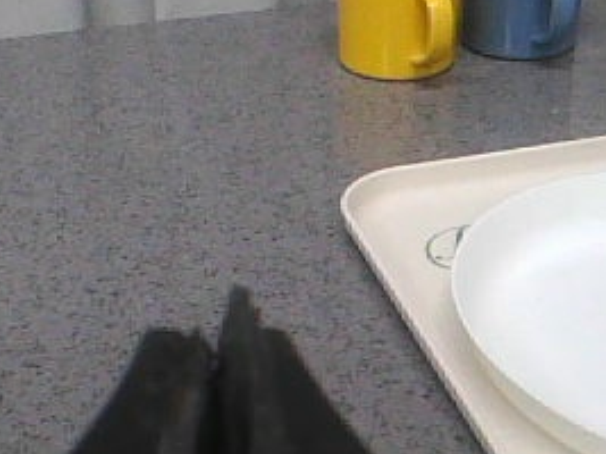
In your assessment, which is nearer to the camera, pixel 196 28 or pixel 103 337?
pixel 103 337

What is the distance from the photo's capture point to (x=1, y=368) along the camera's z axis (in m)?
0.410

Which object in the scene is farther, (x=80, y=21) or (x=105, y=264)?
(x=80, y=21)

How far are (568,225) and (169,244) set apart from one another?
0.560 feet

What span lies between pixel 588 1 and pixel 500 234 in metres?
0.343

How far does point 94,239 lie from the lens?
49.0 cm

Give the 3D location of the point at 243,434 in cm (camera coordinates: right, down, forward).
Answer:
(-0.5, 1.9, 10.1)

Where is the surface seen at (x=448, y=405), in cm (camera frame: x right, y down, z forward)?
(5.0, 6.1, 39.4)

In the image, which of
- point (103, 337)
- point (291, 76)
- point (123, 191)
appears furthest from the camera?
point (291, 76)

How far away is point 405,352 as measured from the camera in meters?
0.420

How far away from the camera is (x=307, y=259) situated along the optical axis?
47.5cm

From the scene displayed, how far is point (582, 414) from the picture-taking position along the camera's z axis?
38.7 cm

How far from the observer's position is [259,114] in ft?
1.988

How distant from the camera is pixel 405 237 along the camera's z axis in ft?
1.604

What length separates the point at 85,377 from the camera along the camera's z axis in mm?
405

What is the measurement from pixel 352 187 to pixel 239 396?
0.398 metres

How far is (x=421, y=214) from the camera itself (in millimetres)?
506

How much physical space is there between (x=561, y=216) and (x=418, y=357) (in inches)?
4.26

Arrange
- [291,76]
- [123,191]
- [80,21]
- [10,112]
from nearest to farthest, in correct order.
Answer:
[123,191], [10,112], [291,76], [80,21]

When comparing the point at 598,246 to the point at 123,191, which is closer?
the point at 598,246

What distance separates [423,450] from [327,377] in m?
0.046

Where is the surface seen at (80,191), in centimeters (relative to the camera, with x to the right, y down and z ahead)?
(-10.7, -1.7, 53.1)
